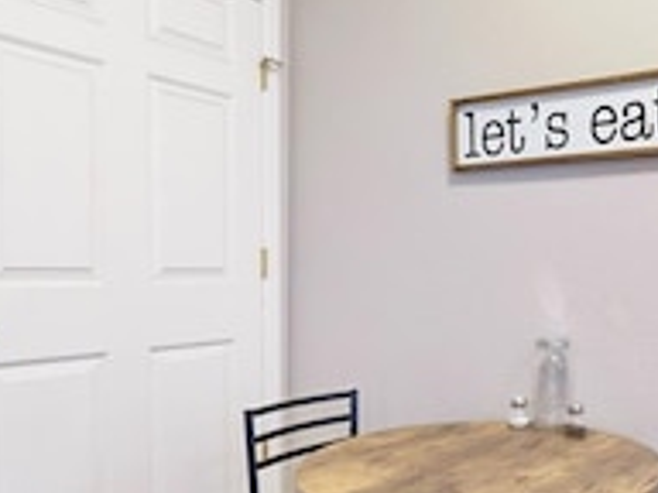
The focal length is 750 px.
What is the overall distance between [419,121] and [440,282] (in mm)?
476

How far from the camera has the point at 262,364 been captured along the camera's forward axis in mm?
2504

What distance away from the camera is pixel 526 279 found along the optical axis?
1.95 meters

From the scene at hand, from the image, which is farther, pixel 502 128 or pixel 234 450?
pixel 234 450

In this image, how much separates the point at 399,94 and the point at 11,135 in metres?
0.98

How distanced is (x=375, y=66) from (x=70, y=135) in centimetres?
84

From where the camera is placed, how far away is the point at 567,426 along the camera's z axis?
178 centimetres

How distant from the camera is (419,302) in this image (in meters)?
2.20

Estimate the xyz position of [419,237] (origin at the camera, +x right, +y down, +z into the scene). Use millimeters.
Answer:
(293, -23, 2203)

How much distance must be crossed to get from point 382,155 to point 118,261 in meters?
0.78

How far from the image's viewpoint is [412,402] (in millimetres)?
2203

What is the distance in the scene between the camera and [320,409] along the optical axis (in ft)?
8.16

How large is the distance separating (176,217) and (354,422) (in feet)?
2.54

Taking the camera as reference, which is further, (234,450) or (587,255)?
(234,450)

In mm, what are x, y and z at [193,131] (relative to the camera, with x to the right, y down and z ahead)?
(-339, -326, 2358)

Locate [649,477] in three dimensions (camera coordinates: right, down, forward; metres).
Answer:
(0.61, 0.44, 1.31)

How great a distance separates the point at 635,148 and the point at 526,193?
332 mm

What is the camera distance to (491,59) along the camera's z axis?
204 cm

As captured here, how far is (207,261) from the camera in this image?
2382 mm

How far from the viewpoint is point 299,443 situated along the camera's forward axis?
2.46 metres

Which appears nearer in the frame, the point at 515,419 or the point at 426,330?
the point at 515,419
